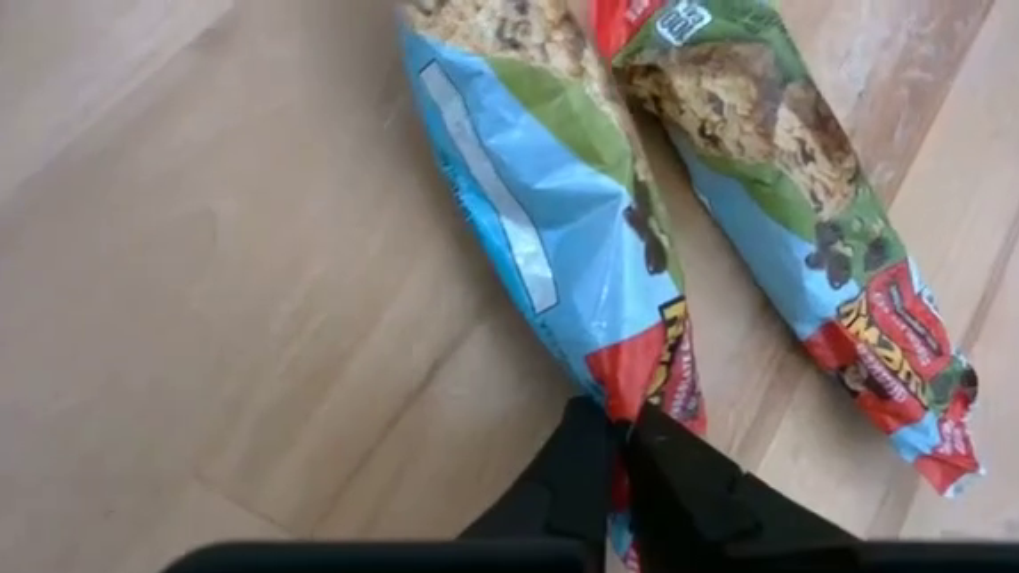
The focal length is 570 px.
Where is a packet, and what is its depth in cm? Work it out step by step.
Position in the image: (703, 56)
Edges: (748, 265), (866, 182)
Apparent size = √((866 − 748)² + (265 − 182)²) = 144 px
Physical size ≈ 3.1 cm
Distance = focal length × physical size / apparent size = 570 × 3.1 / 144 = 12.3 cm
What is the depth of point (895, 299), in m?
0.131
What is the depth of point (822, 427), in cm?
13.8
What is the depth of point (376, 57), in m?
0.108
